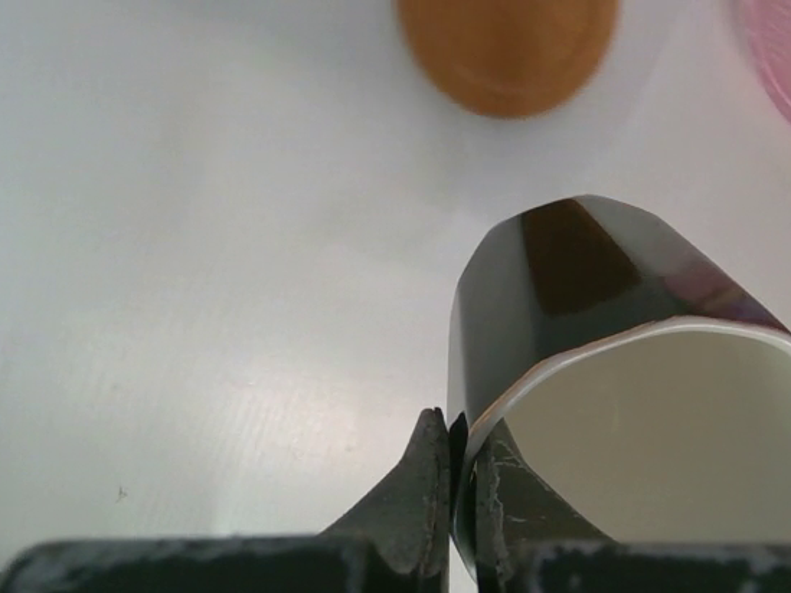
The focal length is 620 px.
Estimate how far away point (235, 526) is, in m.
0.287
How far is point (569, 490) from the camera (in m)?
0.163
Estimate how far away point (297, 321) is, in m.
0.261
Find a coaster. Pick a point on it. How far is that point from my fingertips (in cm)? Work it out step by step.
Where the fingertips would meet: pixel (467, 422), depth ≈ 14.9 cm
Coaster: pixel (507, 53), depth ≈ 24.1 cm
Ahead = object depth - fingertip depth = 24.1 - 14.9 = 9.2 cm
Right of the fingertips ≈ 1.5 cm
Down from the fingertips ≈ -13.3 cm
Total distance = √(ahead² + right² + down²) = √(9.2² + 1.5² + (-13.3)²) = 16.2 cm
